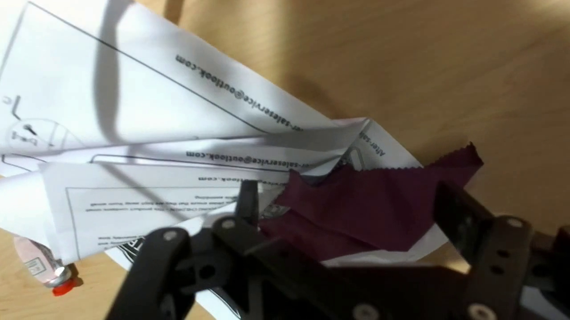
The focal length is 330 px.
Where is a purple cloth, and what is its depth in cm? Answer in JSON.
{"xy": [369, 213], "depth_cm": 22.0}
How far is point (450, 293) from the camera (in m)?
0.085
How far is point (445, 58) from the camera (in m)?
0.190
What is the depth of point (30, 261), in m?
0.260
